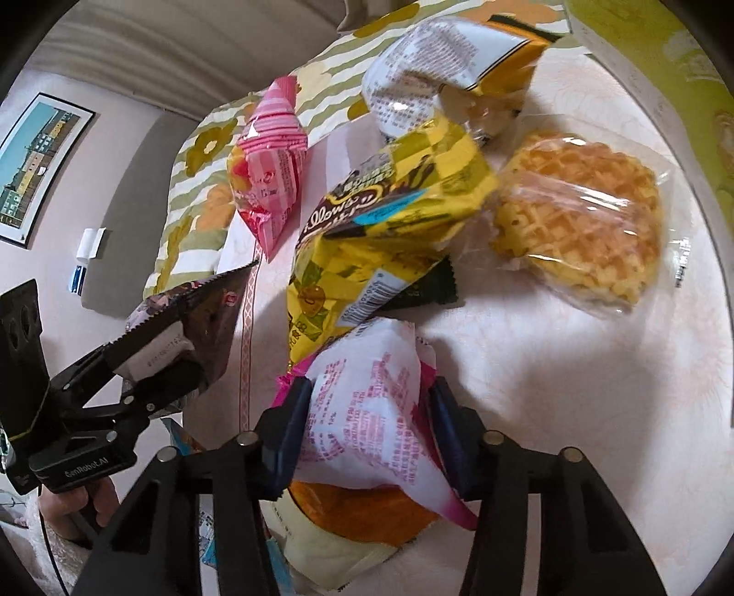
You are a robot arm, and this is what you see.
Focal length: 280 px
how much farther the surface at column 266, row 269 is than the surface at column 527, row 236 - 13.8 centimeters
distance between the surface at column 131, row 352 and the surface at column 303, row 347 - 9.3 centimeters
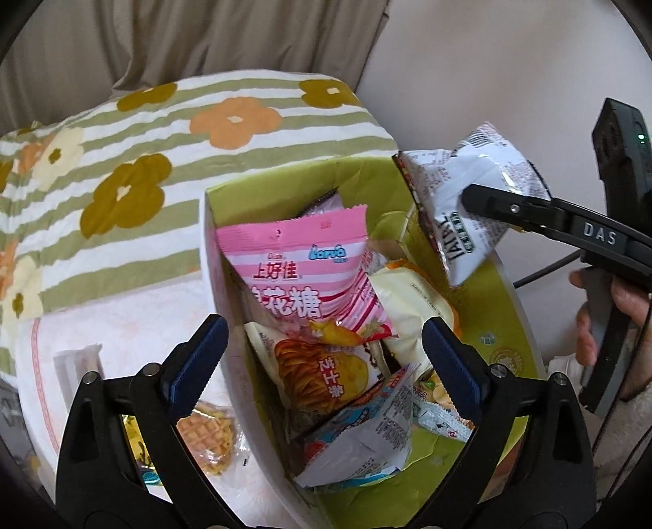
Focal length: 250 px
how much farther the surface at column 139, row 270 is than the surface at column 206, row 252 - 25.4 centimeters
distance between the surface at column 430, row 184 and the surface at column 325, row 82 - 102.4 centimeters
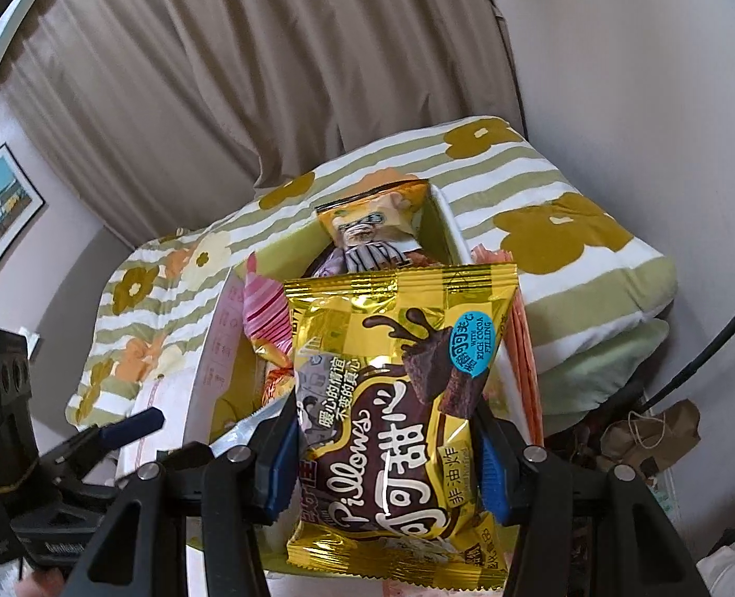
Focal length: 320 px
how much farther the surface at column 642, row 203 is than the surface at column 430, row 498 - 44.1 centimeters
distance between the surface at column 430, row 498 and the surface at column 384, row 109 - 137.6 centimeters
